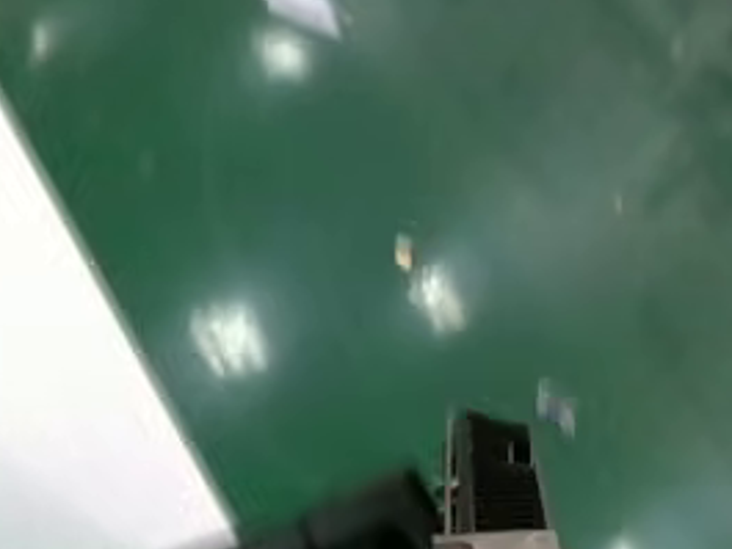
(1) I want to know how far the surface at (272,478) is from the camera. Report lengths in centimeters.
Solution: 173.3
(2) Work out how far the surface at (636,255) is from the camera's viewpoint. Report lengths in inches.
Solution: 127.6
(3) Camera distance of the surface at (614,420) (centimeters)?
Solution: 252.4
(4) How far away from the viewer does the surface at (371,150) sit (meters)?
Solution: 2.617
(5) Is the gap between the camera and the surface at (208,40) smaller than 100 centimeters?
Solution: No.
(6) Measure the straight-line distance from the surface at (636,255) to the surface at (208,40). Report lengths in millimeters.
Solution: 1478
